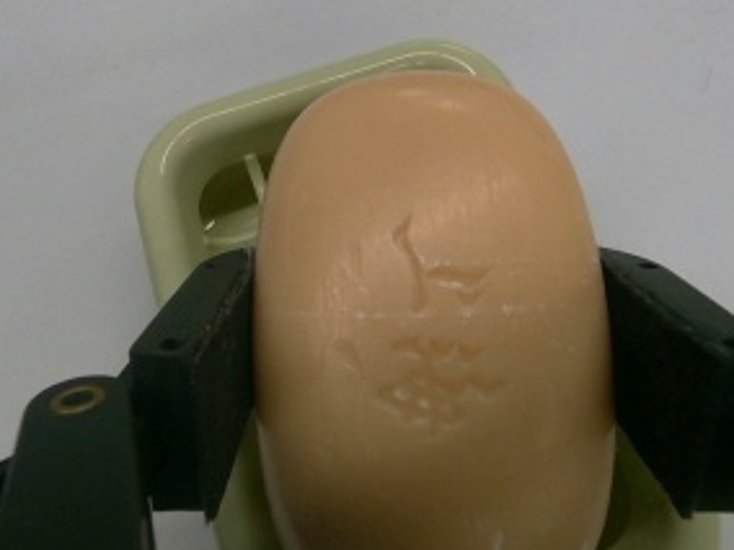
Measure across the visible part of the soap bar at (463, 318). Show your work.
True span ≈ 5.1 cm
Edge pixels: (257, 318), (606, 318)
Span in pixels = 606 − 257 = 349 px
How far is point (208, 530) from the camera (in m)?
0.12
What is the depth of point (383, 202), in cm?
7.8
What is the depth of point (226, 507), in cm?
8.2
